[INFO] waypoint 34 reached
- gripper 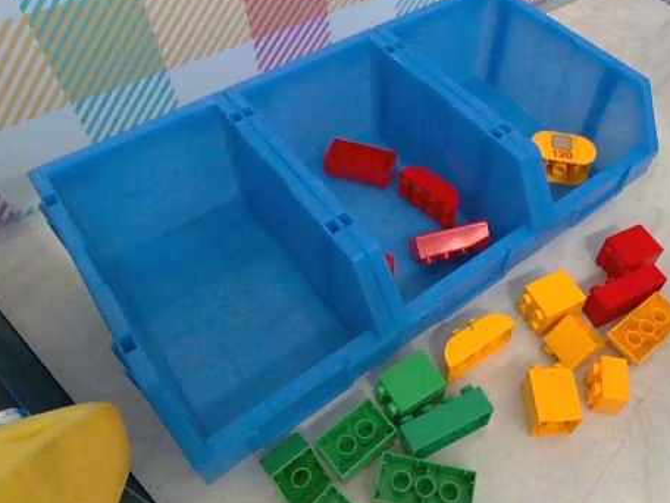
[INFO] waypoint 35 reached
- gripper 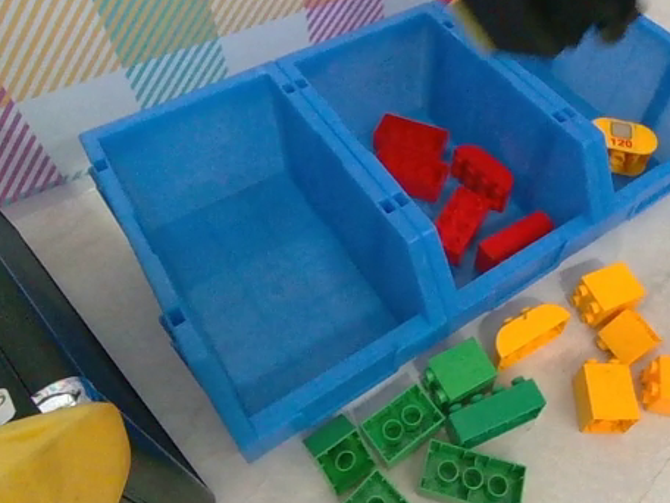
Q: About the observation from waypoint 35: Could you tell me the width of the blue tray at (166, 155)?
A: 0.249 m
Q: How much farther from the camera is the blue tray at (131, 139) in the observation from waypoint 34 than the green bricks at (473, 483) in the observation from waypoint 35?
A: 0.065 m
